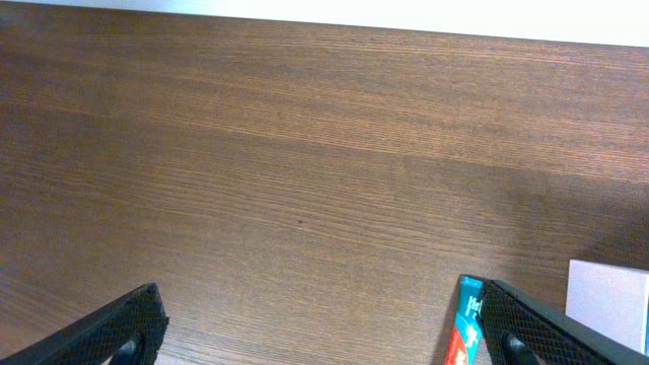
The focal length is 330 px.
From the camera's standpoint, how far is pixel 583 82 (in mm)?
354

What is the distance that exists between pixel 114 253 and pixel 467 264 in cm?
41.0

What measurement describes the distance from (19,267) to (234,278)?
0.283 metres

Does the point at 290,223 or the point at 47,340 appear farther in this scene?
the point at 290,223

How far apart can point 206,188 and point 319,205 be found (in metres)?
0.138

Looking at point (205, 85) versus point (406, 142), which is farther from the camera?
point (205, 85)

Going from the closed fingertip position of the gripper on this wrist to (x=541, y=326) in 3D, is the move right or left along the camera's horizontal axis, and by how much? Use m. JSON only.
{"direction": "right", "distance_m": 0.047}

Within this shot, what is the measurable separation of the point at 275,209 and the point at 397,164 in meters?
0.147

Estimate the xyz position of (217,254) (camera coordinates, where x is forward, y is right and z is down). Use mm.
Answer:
(380, -125, 83)

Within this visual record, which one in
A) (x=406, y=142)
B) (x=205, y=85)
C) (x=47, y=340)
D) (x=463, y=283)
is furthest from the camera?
(x=205, y=85)

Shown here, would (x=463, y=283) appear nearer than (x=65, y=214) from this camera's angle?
Yes

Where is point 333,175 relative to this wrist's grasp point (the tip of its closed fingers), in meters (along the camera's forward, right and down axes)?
(0.280, 0.009, -0.042)

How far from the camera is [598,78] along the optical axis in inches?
13.87

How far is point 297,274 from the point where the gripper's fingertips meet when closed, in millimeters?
281

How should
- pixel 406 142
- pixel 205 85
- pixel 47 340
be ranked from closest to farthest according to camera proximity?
1. pixel 47 340
2. pixel 406 142
3. pixel 205 85

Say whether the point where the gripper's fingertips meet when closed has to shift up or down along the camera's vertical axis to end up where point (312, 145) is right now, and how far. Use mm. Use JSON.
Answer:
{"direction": "up", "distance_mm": 78}

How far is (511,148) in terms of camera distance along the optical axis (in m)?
0.354

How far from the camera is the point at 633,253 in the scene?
327mm

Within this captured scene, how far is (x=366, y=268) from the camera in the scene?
358 millimetres

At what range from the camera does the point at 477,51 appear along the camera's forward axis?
37.3 centimetres

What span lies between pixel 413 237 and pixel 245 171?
0.671 ft

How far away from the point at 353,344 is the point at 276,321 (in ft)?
0.285

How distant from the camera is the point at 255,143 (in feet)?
1.286

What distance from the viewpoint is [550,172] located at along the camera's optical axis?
346 millimetres

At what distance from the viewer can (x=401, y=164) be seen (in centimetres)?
36.7

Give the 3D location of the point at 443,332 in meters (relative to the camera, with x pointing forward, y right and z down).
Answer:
(0.340, 0.122, 0.154)

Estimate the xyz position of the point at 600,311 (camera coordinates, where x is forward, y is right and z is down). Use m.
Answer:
(0.270, 0.228, 0.106)
